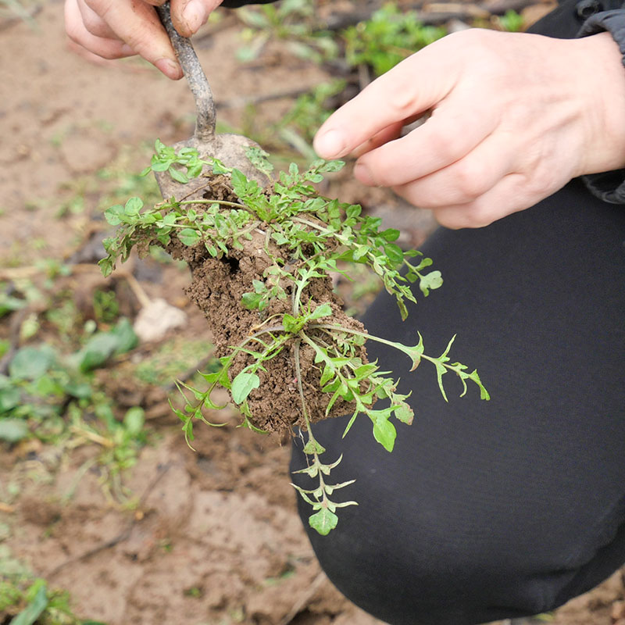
1. Can you tell how far the clump of soil at 242,321 is from the camera, in centimetres?
About 45.6 centimeters.
2. Can you tell how far pixel 508,321 is from the camera, in centimetres?
About 51.1 centimeters.
3. Can you tell how far pixel 388,110 is from the camera, in centimetres?
About 43.0 centimeters.
4. Can you tell how far pixel 208,147 is from the camera, in centimetres?
About 51.4 centimeters.
5. Can you tell how far pixel 574,458 is from the camera, in centimetres?
About 48.7 centimeters.
